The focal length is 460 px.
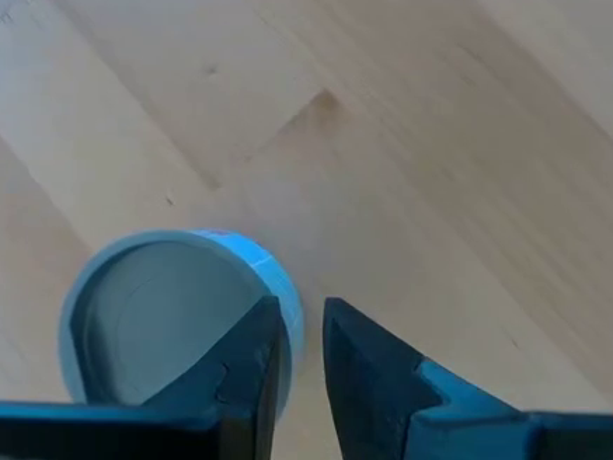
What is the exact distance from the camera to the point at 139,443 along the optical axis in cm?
3.4

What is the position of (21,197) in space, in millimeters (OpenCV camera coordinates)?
(-96, -11, 143)

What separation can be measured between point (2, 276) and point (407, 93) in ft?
0.472

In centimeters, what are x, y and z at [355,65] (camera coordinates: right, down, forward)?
(1.3, -4.6, 12.9)

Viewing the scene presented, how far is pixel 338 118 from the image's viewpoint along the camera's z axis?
131 mm

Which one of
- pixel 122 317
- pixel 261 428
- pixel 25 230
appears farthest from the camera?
pixel 25 230

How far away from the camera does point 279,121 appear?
13.3cm

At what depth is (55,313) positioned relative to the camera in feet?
0.473

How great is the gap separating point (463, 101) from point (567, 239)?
4.5cm

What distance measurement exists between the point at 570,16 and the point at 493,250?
0.205 feet

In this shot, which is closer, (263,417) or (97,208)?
(263,417)

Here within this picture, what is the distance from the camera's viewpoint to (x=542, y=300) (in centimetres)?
12.8

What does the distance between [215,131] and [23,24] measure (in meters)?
0.076

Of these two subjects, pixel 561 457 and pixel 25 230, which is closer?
pixel 561 457

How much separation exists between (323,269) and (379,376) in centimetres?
6.5

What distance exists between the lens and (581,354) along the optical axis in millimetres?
128

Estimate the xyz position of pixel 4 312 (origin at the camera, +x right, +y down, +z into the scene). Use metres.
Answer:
(-0.105, 0.029, 0.147)

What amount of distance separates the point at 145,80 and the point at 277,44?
0.138ft

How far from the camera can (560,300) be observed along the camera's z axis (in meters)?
0.128

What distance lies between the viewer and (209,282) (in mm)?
120

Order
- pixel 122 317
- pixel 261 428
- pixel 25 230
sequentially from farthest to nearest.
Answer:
pixel 25 230 > pixel 122 317 > pixel 261 428

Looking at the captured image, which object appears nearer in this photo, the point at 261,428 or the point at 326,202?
the point at 261,428

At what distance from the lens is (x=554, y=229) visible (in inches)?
4.99
